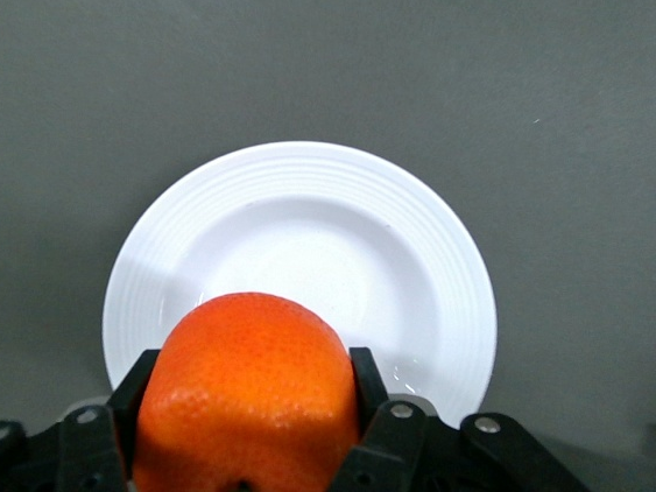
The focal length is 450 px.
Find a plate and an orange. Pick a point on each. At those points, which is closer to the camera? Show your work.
Plate: pixel (325, 226), depth ≈ 26.8 cm
Orange: pixel (248, 407), depth ≈ 11.0 cm
Depths: 11.0 < 26.8
Answer: orange
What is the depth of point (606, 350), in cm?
28.8
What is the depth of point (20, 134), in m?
0.274
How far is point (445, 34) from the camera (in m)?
0.265
